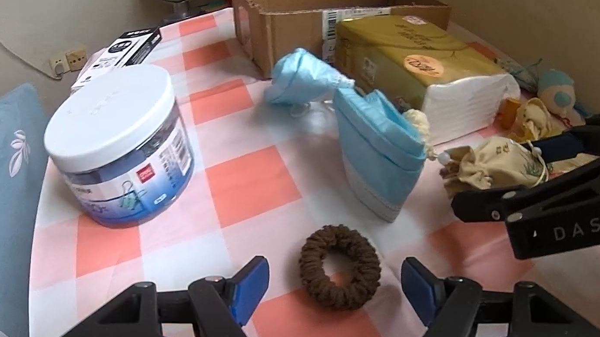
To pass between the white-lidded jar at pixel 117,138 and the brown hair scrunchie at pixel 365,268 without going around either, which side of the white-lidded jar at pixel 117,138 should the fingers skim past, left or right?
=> right
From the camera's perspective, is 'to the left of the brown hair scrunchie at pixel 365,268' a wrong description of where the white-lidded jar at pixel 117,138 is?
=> no
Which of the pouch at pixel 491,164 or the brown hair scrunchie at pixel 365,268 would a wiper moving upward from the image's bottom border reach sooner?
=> the brown hair scrunchie
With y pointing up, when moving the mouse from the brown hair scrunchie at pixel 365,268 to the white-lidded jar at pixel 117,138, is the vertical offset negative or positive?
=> positive
